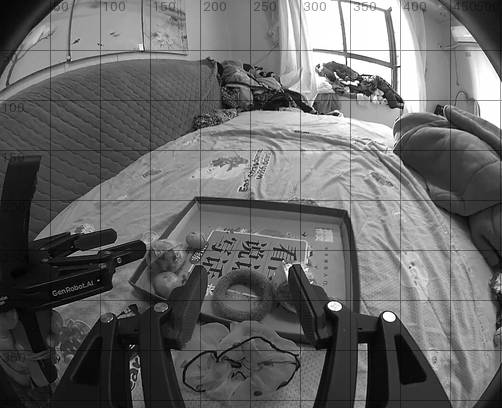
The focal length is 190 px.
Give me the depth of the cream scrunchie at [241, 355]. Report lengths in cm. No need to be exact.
14

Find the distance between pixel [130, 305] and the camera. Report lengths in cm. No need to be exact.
21

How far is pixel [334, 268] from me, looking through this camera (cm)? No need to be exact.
26

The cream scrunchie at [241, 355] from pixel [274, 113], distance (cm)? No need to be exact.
158

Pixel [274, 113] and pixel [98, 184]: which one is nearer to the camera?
pixel [98, 184]

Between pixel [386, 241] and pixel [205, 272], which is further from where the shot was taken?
pixel [386, 241]

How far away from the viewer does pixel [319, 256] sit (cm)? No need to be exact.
28

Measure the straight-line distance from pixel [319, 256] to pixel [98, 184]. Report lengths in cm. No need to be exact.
83

